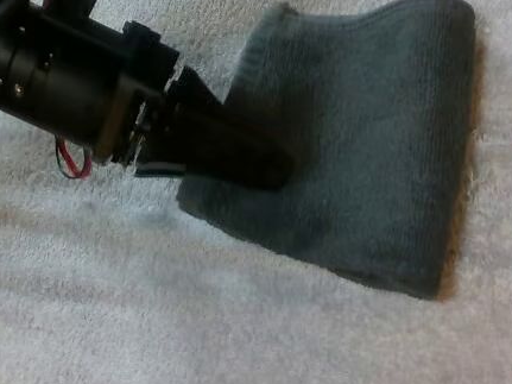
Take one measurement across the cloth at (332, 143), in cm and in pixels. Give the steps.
True size ≈ 13.8 cm
Edge pixels: (304, 260), (365, 14)
Size in the image = sqrt((365 - 304)^2 + (260 - 14)^2) = 253 px
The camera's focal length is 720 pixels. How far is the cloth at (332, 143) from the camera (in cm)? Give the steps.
Distance = focal length * true size / size in the image = 720 * 13.8 / 253 = 39.3 cm
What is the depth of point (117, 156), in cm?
30.7
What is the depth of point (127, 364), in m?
0.406
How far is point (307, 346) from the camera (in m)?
0.358
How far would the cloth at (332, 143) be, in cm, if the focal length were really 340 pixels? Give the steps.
Distance = focal length * true size / size in the image = 340 * 13.8 / 253 = 18.5 cm
